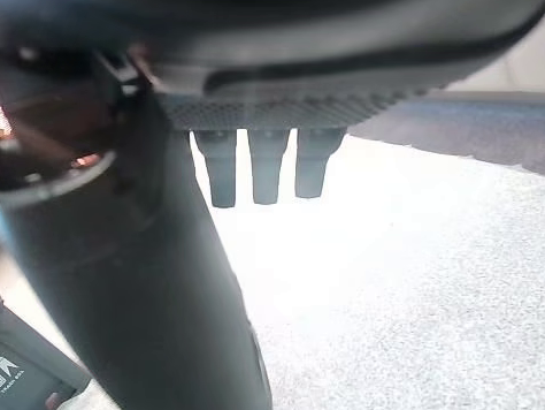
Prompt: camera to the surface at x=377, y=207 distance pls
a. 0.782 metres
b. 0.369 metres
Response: a

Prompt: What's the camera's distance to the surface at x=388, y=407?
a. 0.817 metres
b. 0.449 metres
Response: b

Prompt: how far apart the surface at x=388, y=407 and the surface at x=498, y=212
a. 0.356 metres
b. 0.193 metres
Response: a

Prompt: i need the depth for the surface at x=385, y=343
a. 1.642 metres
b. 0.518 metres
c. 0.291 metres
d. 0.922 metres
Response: b

